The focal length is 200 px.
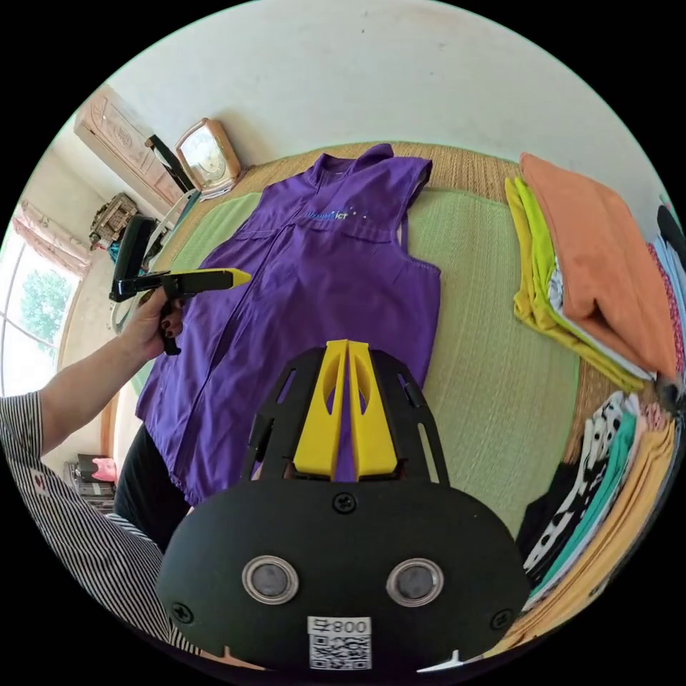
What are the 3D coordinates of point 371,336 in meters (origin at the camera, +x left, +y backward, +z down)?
(-0.034, -0.255, -0.014)

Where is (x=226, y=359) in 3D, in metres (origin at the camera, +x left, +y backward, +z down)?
(0.196, -0.300, 0.019)

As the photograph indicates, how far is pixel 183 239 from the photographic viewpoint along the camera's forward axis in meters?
0.623

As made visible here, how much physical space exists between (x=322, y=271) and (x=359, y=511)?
304mm

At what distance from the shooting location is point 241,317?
32.5 centimetres

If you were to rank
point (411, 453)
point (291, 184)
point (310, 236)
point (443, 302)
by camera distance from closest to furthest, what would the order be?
point (411, 453) → point (443, 302) → point (310, 236) → point (291, 184)

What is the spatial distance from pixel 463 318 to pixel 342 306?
165 mm

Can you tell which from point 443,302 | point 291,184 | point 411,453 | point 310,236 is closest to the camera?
point 411,453

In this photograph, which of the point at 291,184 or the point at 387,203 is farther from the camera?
the point at 291,184

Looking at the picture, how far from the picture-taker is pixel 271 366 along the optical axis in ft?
0.912

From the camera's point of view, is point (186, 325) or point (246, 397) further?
point (186, 325)

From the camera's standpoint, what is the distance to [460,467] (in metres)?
0.193

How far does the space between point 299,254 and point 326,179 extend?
0.931ft

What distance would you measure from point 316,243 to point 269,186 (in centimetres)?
38.6

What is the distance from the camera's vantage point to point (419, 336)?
23.9 centimetres

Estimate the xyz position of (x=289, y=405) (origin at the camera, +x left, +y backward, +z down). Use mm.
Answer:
(22, -78, 23)

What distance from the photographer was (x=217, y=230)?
0.513 meters

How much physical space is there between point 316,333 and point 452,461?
243 millimetres

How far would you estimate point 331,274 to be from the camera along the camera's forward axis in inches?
11.53

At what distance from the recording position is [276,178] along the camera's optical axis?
1.661ft

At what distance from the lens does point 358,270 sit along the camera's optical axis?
0.286m

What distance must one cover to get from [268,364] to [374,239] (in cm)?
25.5

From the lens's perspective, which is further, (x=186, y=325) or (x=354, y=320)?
(x=186, y=325)
